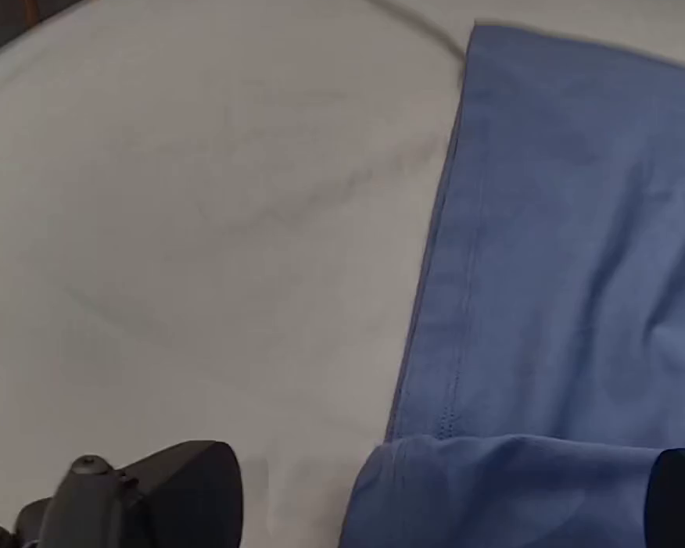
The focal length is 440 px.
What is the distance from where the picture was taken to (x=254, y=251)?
20.8 centimetres

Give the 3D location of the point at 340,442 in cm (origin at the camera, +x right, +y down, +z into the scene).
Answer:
(-0.2, 5.6, 14.3)

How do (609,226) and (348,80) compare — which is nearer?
(609,226)

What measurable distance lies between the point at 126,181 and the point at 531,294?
0.239m

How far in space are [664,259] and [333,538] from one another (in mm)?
184

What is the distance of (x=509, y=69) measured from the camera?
12.66 inches

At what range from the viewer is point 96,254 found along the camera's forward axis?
21.6 centimetres

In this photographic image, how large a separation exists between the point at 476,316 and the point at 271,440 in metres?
0.089

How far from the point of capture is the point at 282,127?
28.1cm

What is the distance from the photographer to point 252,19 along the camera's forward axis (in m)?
0.465

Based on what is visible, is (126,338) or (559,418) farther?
(126,338)

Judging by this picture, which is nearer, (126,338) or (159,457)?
(159,457)

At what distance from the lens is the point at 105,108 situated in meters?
0.336

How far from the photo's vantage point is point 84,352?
17.7cm

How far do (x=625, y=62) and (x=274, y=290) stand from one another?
1.293 ft

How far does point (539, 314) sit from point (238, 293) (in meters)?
0.125

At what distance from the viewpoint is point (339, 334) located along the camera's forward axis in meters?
0.172

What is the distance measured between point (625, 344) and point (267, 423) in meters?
0.137

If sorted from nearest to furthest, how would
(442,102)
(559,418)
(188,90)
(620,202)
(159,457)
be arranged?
1. (159,457)
2. (559,418)
3. (620,202)
4. (442,102)
5. (188,90)

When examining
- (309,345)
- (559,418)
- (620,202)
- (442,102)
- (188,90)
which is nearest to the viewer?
(559,418)

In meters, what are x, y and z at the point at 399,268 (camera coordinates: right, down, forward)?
(0.024, -0.002, 0.192)

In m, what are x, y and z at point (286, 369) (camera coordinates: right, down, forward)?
(-0.021, 0.035, 0.164)

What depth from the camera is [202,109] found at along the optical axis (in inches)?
12.30
